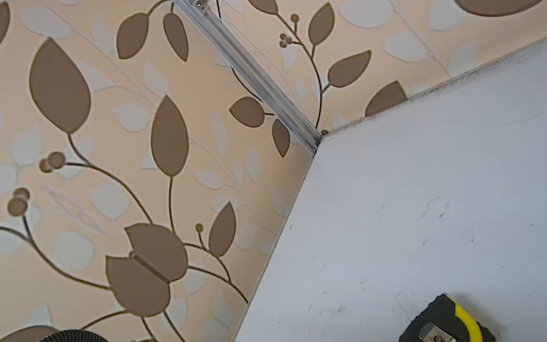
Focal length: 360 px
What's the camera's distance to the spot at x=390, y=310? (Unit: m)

Approximately 0.452 m

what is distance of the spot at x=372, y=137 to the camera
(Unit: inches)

Approximately 28.9 in

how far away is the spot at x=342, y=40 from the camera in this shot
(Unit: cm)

Approximately 73.9 cm

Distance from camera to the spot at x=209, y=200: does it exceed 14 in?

Yes

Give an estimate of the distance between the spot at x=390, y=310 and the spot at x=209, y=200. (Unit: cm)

Approximately 39.8 cm

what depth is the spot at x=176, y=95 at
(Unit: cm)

Approximately 73.4 cm

